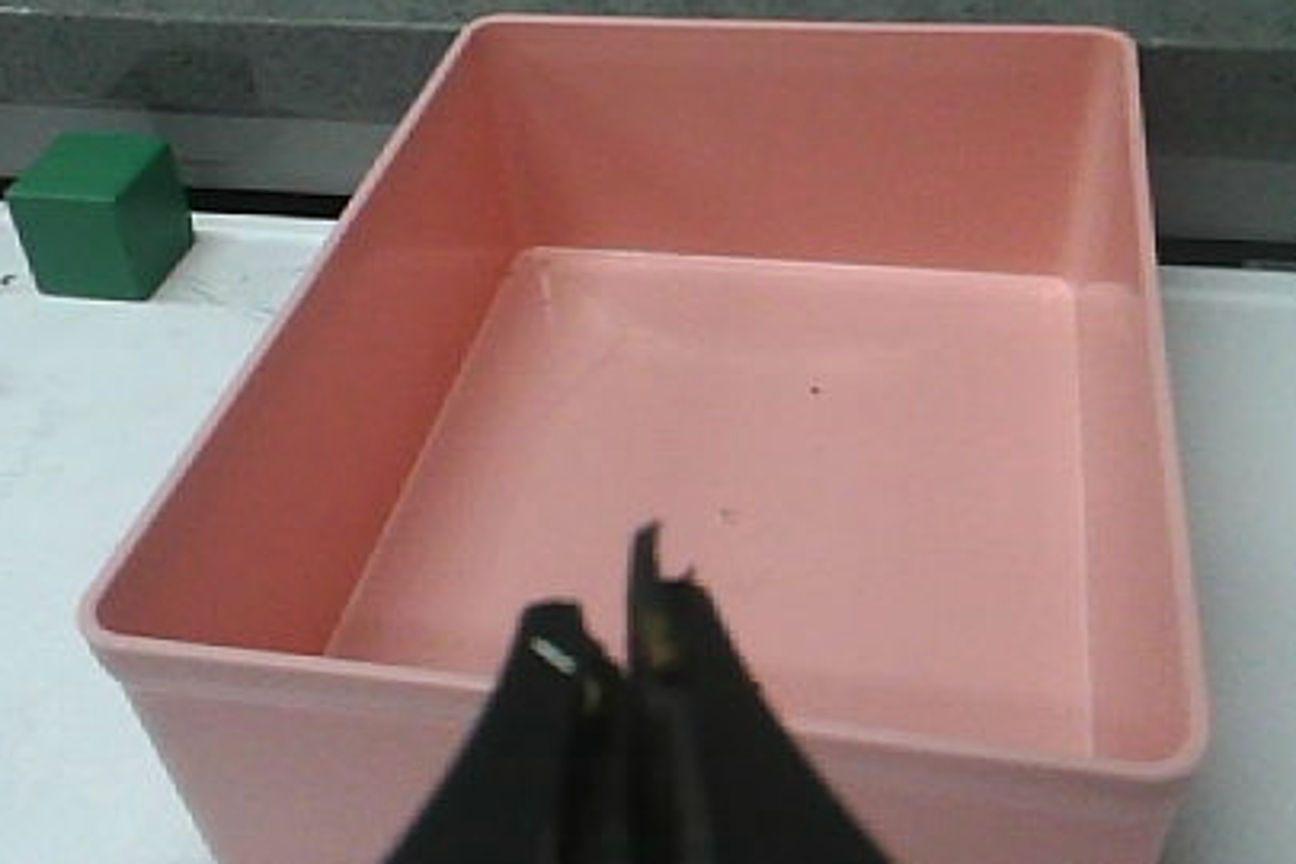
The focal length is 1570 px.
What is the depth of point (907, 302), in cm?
58.7
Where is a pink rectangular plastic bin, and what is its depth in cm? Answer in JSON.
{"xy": [798, 292], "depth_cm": 59.8}
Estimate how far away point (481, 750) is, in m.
0.09
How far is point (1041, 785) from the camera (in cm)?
30.2
